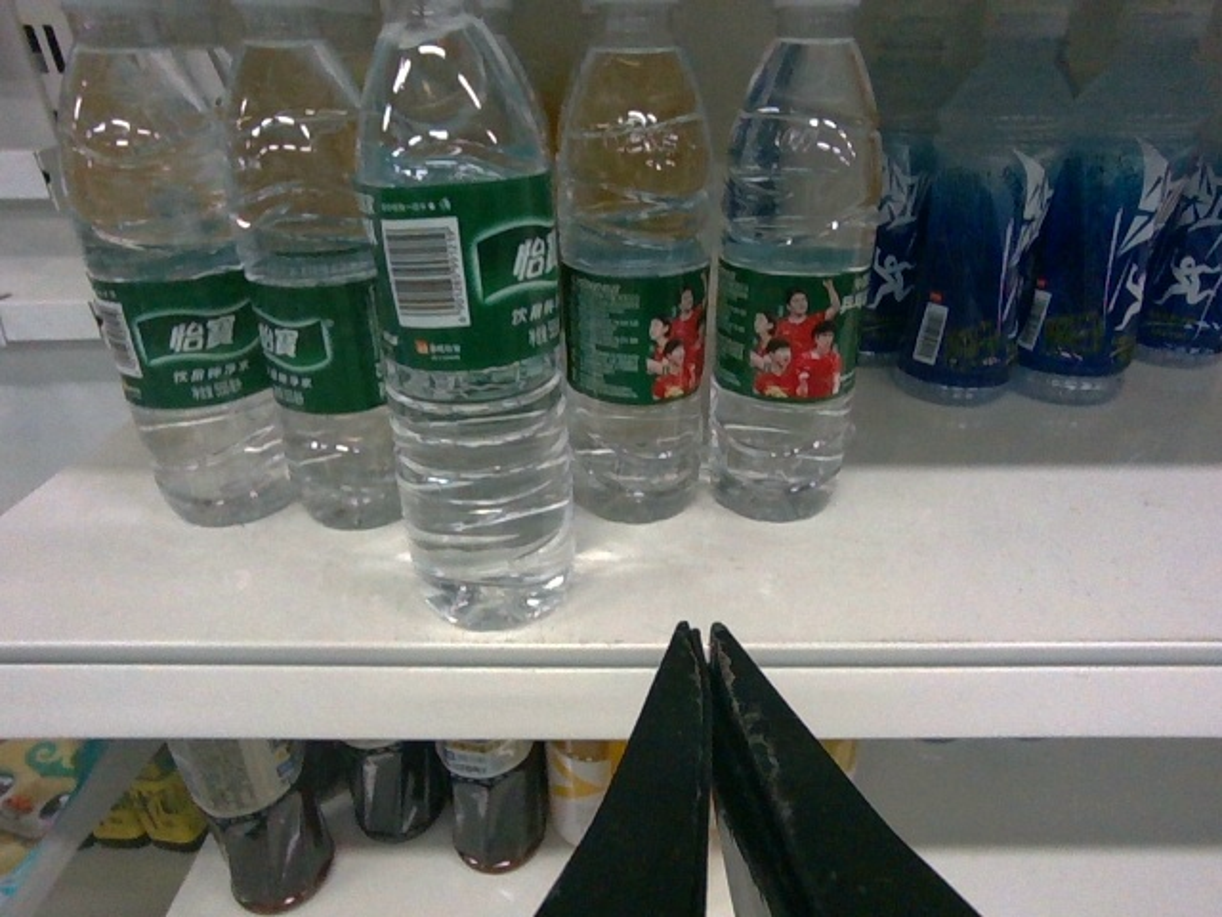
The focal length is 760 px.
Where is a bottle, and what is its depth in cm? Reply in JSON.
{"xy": [799, 205], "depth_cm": 28.7}
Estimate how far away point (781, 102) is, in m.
0.280
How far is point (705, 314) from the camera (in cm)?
31.8
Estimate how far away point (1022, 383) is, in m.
0.475
